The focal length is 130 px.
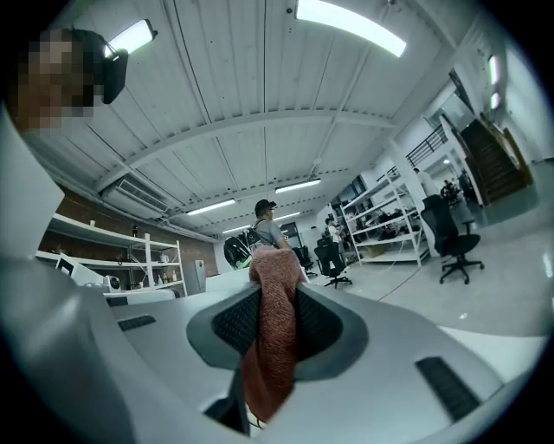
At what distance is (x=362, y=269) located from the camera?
300.5 cm

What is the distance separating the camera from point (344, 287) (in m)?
2.40

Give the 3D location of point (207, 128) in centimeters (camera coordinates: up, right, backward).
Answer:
(117.3, -92.1, -139.1)

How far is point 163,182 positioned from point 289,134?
264.9 centimetres

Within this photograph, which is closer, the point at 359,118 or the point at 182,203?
the point at 359,118

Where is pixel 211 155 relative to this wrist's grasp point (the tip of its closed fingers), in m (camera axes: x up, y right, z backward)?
(1.151, -1.148, -1.906)

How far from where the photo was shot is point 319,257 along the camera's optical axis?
2.68 metres

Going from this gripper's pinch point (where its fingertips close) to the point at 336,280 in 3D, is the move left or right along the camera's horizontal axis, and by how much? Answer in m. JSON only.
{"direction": "right", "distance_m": 1.295}

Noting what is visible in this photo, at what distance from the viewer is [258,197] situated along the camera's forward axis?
3.97 m

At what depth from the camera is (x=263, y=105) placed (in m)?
1.40

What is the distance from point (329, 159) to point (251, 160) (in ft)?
6.33

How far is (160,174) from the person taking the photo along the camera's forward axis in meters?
1.93

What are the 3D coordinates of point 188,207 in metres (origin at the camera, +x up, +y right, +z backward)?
(0.301, -2.443, -3.160)

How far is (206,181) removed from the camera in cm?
259.9

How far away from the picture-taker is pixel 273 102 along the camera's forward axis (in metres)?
1.40

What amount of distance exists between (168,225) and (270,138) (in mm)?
3647

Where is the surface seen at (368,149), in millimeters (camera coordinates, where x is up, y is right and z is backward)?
(1775, 2318, -2746)

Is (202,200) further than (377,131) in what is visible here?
Yes

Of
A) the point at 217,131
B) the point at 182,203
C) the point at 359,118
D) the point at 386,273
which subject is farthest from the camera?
the point at 182,203

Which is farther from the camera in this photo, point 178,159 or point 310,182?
point 310,182

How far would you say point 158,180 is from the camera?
2.03 metres

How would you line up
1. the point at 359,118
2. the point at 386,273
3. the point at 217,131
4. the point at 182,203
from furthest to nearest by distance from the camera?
the point at 182,203, the point at 386,273, the point at 359,118, the point at 217,131

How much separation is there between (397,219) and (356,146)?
1.92 metres

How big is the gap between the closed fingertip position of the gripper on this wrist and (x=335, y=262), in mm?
2784

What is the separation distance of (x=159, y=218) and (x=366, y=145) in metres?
5.82

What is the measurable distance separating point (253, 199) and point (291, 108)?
285.9 cm

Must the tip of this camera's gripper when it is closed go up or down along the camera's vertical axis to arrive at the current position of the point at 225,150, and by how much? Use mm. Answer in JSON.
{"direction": "up", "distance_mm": 1222}
